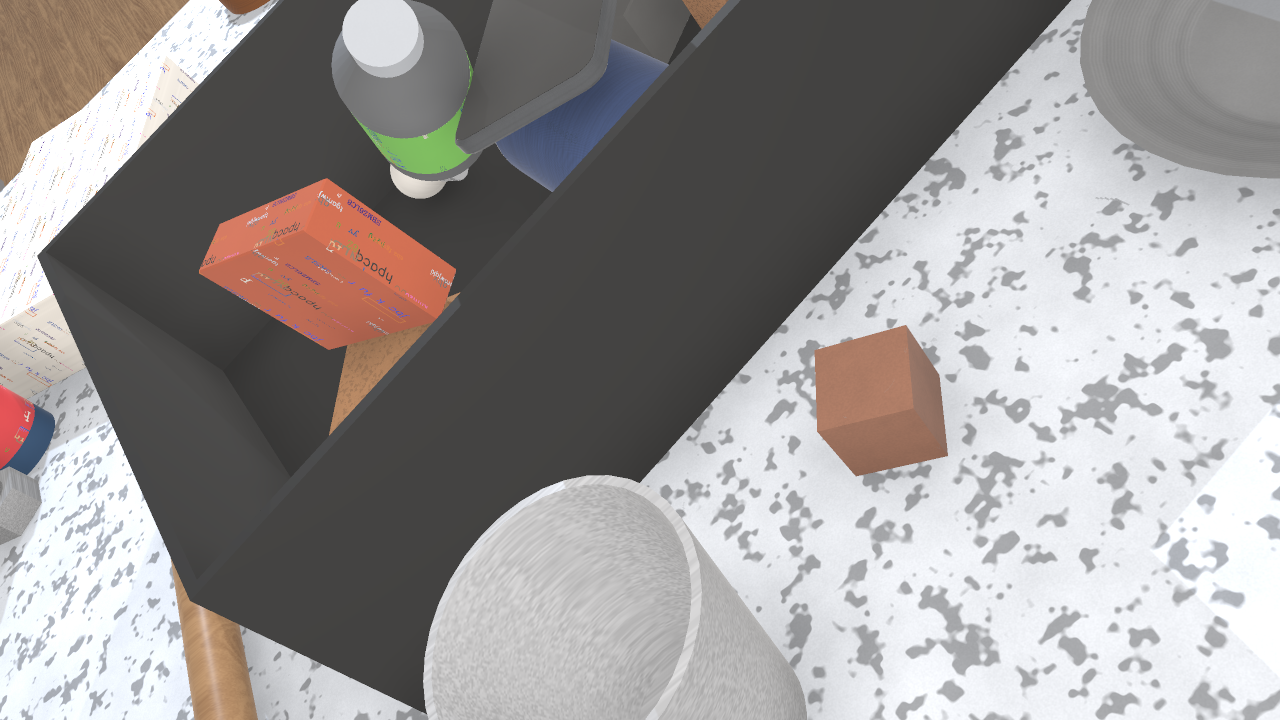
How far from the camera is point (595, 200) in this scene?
38.7cm

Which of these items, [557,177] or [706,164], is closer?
[706,164]

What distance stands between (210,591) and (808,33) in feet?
0.897

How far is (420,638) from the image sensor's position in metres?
0.430

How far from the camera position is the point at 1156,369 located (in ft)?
1.211

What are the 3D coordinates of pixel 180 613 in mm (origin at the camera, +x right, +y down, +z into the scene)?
(-209, 115, 530)

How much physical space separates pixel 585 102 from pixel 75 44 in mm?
3533

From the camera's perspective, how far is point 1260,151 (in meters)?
0.375

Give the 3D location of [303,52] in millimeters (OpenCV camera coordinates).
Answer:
(-176, -161, 610)

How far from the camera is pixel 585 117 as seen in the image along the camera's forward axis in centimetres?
47.6

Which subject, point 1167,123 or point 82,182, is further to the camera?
point 82,182

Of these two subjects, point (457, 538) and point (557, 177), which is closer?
point (457, 538)

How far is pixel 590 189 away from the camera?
384 mm

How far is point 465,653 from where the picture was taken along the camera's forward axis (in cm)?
34.6

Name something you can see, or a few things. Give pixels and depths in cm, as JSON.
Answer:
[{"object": "block", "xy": [879, 402], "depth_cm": 37.7}, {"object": "bottle", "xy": [405, 84], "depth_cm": 47.9}]

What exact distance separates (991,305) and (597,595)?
6.82 inches

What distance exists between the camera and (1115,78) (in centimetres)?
41.9

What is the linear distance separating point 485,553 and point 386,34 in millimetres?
223
